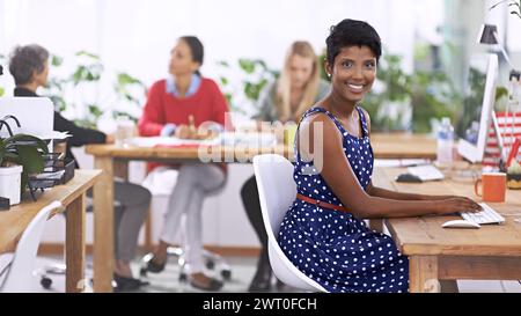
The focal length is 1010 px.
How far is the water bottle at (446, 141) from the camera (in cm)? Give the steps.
Edges: (445, 117), (445, 166)
Physical size ≈ 21.6 cm
Apparent size = 166 − 117 = 49 px
Depth = focal length × physical size ÷ apparent size = 1010 × 21.6 ÷ 49 = 445.2 cm
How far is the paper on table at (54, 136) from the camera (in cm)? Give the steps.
Edges: (36, 136), (72, 135)
Physical size ≈ 11.9 cm
Apparent size = √((72 − 36)² + (136 − 135)²) = 36 px
Depth = focal length × physical size ÷ apparent size = 1010 × 11.9 ÷ 36 = 333.9 cm
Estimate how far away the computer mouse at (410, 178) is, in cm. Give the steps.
Edges: (395, 180), (422, 180)
Physical size ≈ 10.0 cm
Apparent size = 422 − 395 = 27 px
Depth = focal length × physical size ÷ apparent size = 1010 × 10.0 ÷ 27 = 374.1 cm
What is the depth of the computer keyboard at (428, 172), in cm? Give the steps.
Edges: (407, 172), (439, 169)
Physical size ≈ 12.5 cm
Apparent size = √((439 − 407)² + (172 − 169)²) = 32 px
Depth = focal length × physical size ÷ apparent size = 1010 × 12.5 ÷ 32 = 394.5 cm
